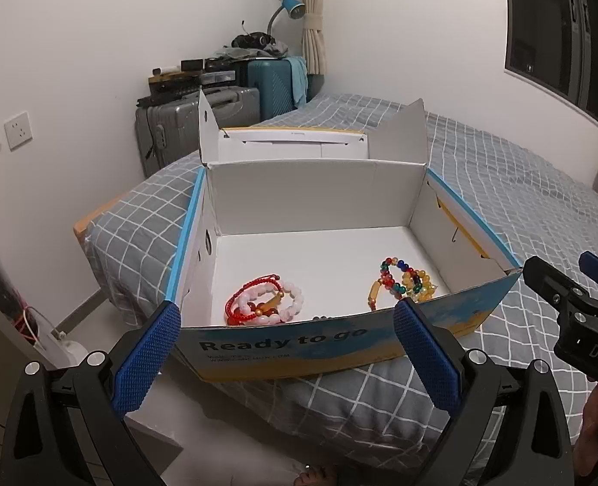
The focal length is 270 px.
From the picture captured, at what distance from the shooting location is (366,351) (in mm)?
227

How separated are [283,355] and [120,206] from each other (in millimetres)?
450

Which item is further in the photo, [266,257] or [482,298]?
[266,257]

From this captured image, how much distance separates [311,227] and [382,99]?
3.708 feet

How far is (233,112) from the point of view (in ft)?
2.81

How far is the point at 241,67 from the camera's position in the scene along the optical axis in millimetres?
918

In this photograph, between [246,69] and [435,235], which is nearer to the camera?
[435,235]

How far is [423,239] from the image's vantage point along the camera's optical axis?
40.6 cm

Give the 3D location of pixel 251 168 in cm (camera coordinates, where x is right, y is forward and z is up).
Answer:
(-6.2, 33.4, 9.8)

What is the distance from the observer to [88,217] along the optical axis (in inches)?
18.71

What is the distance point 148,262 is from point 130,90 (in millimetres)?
746

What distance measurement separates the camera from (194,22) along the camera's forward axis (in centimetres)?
74.3

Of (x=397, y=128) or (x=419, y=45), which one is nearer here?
(x=397, y=128)

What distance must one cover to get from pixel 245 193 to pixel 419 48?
125.5 cm

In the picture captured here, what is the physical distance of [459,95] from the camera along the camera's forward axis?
0.99 m

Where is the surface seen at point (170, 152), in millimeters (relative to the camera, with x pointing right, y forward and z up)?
(-409, 744, 289)

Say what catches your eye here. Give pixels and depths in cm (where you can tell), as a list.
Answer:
- red cord bracelet (229, 303)
- teal suitcase (271, 82): 96.5 cm
- grey suitcase (185, 121): 68.6 cm
- blue desk lamp (290, 6): 93.0 cm
- cardboard box (288, 347): 19.0 cm
- pink bead bracelet (292, 300)

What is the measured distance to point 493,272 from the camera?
0.25 meters
